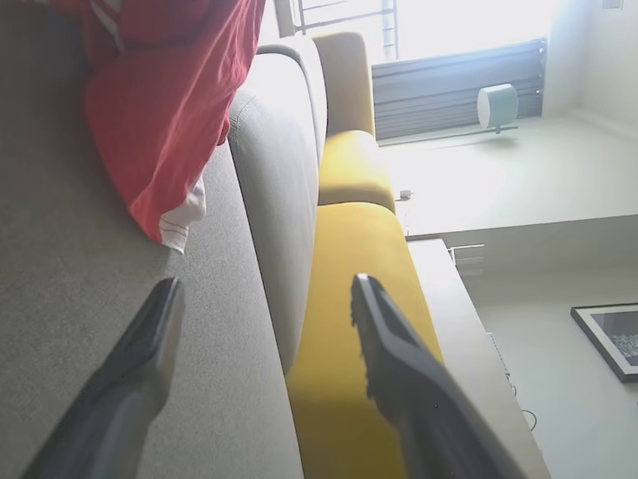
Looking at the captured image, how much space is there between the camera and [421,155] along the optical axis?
3.330 metres

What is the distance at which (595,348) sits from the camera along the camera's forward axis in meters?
1.756

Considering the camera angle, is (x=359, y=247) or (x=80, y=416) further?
(x=359, y=247)

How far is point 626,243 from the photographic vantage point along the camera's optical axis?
2173 mm

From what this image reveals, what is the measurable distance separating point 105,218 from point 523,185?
106.62 inches

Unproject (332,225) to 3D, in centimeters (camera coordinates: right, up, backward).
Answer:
(4.8, 5.2, -162.8)

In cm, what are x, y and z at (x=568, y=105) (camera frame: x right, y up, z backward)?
(207.3, 111.7, -380.9)

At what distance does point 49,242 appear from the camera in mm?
160

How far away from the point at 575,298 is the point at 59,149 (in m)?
2.281

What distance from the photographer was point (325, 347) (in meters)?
1.007

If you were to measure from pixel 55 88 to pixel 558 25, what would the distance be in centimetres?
423.7

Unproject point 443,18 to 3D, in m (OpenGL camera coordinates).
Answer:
(1.028, 1.851, -3.734)

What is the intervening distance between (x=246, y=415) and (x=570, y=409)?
1.528m

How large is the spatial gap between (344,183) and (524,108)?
2.666 meters

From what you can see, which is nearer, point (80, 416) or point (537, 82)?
point (80, 416)

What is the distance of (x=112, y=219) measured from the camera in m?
0.203

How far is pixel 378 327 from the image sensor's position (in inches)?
3.44

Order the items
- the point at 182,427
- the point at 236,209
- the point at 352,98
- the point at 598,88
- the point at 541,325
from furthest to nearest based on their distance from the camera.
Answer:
the point at 598,88, the point at 352,98, the point at 541,325, the point at 236,209, the point at 182,427

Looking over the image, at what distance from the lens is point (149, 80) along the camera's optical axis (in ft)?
0.542

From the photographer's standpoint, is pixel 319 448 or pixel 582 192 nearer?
pixel 319 448

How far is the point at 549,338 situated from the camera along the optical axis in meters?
1.837

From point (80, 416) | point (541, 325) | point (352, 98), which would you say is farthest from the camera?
point (352, 98)

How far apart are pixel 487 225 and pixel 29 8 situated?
2.217 meters
